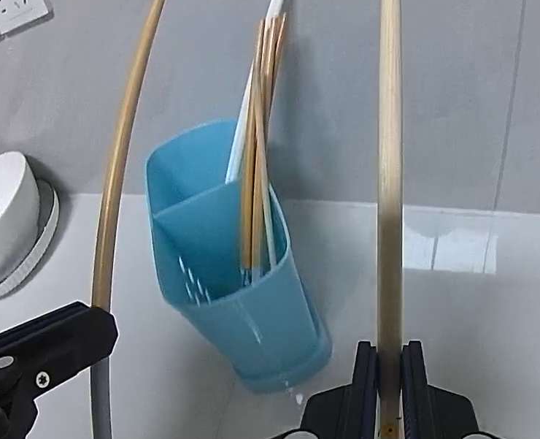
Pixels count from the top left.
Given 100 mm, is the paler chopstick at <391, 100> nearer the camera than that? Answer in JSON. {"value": false}
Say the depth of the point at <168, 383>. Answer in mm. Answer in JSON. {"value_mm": 347}
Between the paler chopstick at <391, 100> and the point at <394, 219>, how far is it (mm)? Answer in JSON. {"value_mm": 35}
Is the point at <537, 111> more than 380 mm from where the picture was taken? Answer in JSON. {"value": false}
